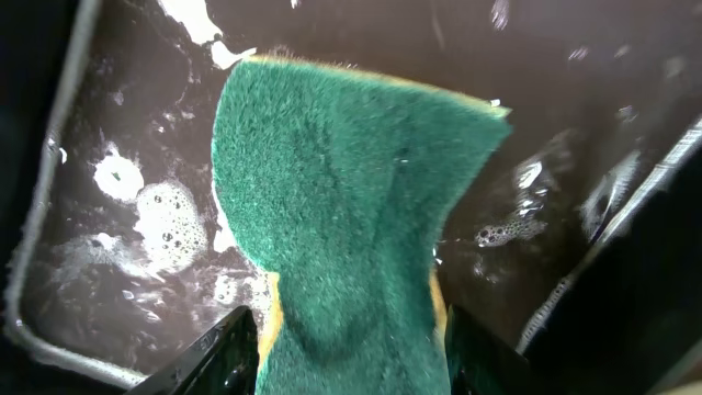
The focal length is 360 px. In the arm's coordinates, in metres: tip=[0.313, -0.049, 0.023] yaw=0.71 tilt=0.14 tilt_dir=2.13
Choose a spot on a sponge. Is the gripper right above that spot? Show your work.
Sponge: pixel (351, 188)
Going straight down, the gripper lands at: (347, 303)
Offset right in the picture ~ 0.001 m
Offset up in the picture ~ 0.033 m
Picture right, in the arm's axes = (cos(yaw), sin(yaw)) = (cos(0.71), sin(0.71)) = (0.758, 0.652)
Picture up, in the arm's axes = (-sin(yaw), cos(yaw)) = (-0.652, 0.758)
Move = offset right * picture right + offset up * picture up = 0.001 * (0.758, 0.652) + 0.033 * (-0.652, 0.758) = (-0.021, 0.026) m
Target = tip + move = (0.313, -0.049) + (-0.021, 0.026) = (0.292, -0.023) m
Distance to move = sqrt((-0.021)**2 + 0.026**2) = 0.033 m
Lined up (within 0.02 m)? 0.033 >= 0.02, so no
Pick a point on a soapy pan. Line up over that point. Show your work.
Soapy pan: pixel (44, 219)
Going straight down, the gripper lands at: (347, 303)
Offset right in the picture ~ -0.098 m
Offset up in the picture ~ 0.017 m
Picture right, in the arm's axes = (cos(yaw), sin(yaw)) = (cos(0.71), sin(0.71)) = (0.758, 0.652)
Picture up, in the arm's axes = (-sin(yaw), cos(yaw)) = (-0.652, 0.758)
Move = offset right * picture right + offset up * picture up = -0.098 * (0.758, 0.652) + 0.017 * (-0.652, 0.758) = (-0.085, -0.051) m
Target = tip + move = (0.313, -0.049) + (-0.085, -0.051) = (0.228, -0.100) m
Distance to move = sqrt((-0.085)**2 + (-0.051)**2) = 0.099 m
Already lined up (within 0.02 m)? 0.099 >= 0.02, so no
